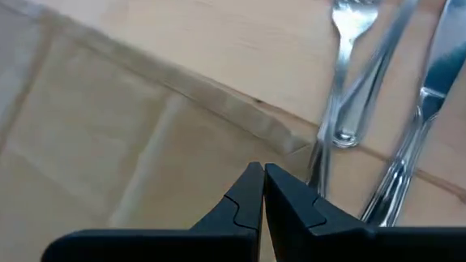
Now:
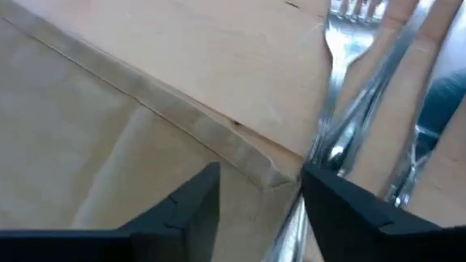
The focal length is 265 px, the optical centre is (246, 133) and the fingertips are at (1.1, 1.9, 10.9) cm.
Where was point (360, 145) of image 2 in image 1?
[369, 112]
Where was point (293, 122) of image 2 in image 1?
[308, 94]
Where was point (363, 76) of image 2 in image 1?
[369, 48]
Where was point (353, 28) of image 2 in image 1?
[358, 7]
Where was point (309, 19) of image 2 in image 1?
[318, 4]
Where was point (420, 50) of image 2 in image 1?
[422, 20]
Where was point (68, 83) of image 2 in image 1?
[115, 80]
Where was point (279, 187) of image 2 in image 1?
[299, 150]
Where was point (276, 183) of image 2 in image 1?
[296, 147]
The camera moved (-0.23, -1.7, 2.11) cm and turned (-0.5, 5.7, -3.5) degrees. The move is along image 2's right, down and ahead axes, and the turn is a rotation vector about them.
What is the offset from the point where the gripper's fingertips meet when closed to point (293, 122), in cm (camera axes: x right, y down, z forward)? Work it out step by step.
Same point in image 1: (308, 94)
Lens distortion: small
With the camera's turn undone = (308, 94) rotated by (0.5, -5.7, 3.5) degrees = (283, 95)
Parallax in y = 95 - 122 = -27 px
Pixels from centre = 95 - 133 = -38 px
Depth = (focal length * move down - pixels from centre * move ahead) / parallax = (265 * (-1.7) - (-38) * 2.11) / (-27) = (-450.5 - (-80.18)) / (-27) = -370.32 / (-27) = 13.7 cm
Right of the camera = (x - centre x) * depth / focal length = (293 - 246) * 13.7 / 265 = 2.4 cm
Down from the camera = (y - centre y) * depth / focal length = (122 - 133) * 13.7 / 265 = -0.6 cm
Offset = (right, down, depth) - fingertips = (2.4, -0.6, 13.7) - (1.1, 1.9, 10.9) = (1.3, -2.5, 2.8) cm
If I closed now, would that point be between the fingertips? no
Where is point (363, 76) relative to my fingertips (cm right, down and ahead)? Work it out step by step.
Same point in image 1: (369, 48)
Lens distortion: small
With the camera's turn undone = (369, 48) rotated by (0.5, -5.7, 3.5) degrees = (343, 56)
Parallax in x = 343 - 363 = -20 px
Pixels from centre = 343 - 246 = 97 px
Depth = (focal length * move right - pixels from centre * move ahead) / parallax = (265 * (-0.23) - 97 * 2.11) / (-20) = (-60.95 - 204.67) / (-20) = -265.62 / (-20) = 13.3 cm
Right of the camera = (x - centre x) * depth / focal length = (363 - 246) * 13.3 / 265 = 5.9 cm
Down from the camera = (y - centre y) * depth / focal length = (76 - 133) * 13.3 / 265 = -2.9 cm
Offset = (right, down, depth) - fingertips = (5.9, -2.9, 13.3) - (1.1, 1.9, 10.9) = (4.8, -4.8, 2.4) cm
If I closed now, would that point be between the fingertips? no
